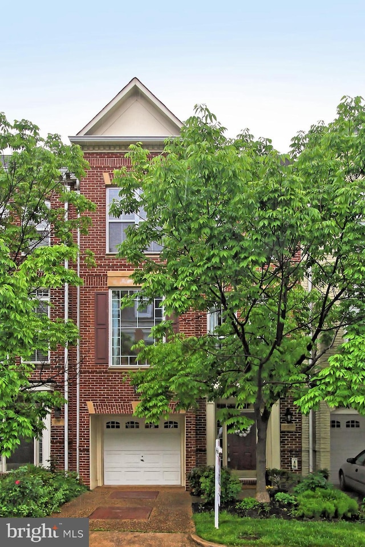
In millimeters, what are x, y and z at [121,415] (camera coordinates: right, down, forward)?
(-1785, 4166, 15844)

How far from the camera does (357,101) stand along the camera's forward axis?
10.7 m

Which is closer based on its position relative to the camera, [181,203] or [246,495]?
[181,203]

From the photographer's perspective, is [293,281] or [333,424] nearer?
[293,281]

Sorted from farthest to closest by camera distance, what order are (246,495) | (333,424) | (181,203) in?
(333,424) > (246,495) > (181,203)

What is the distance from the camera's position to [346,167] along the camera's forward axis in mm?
10719

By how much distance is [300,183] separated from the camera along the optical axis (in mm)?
9812

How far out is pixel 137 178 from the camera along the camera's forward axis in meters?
11.6

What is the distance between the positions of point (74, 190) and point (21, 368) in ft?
22.8

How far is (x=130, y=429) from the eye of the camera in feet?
52.7

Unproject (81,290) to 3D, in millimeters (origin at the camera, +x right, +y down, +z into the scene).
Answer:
(-2918, 488, 15625)

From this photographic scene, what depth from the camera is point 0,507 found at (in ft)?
35.9

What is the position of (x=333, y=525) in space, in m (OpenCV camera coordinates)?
(2.88, 4.80, 10.26)

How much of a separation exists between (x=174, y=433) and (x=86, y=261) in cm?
608

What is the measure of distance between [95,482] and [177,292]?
330 inches

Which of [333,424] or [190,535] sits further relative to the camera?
[333,424]

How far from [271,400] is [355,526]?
2.83 metres

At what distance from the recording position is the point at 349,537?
30.9ft

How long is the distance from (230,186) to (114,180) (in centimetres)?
286

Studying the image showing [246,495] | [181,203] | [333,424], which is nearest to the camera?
[181,203]

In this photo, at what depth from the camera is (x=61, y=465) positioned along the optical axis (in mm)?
15117

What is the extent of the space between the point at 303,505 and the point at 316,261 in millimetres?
5013

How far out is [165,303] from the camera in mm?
9711
